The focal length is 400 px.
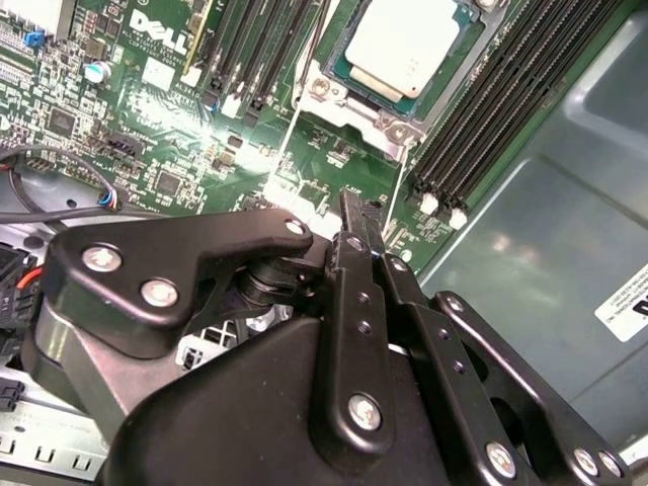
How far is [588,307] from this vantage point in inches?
5.96

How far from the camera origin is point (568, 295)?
0.530 feet

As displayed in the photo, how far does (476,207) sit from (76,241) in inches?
8.42

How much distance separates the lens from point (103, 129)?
8.04 inches

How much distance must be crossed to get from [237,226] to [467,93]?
0.157 meters

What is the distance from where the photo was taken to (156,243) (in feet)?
0.263

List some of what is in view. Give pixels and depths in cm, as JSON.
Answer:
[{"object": "cpu cover", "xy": [365, 101], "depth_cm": 19.9}]

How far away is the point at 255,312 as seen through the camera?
0.359ft

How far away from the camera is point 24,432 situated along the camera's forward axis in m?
0.201

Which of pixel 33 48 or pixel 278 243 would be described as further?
pixel 33 48

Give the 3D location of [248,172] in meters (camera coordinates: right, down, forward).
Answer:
(-0.041, -0.038, 0.221)

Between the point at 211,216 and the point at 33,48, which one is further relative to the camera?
the point at 33,48

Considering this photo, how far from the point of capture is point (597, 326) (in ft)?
0.477

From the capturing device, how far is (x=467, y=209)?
224 mm

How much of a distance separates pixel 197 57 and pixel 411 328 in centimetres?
14.3

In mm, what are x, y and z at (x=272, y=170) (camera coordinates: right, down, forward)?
(-27, -39, 220)

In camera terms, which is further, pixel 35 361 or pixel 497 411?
pixel 497 411
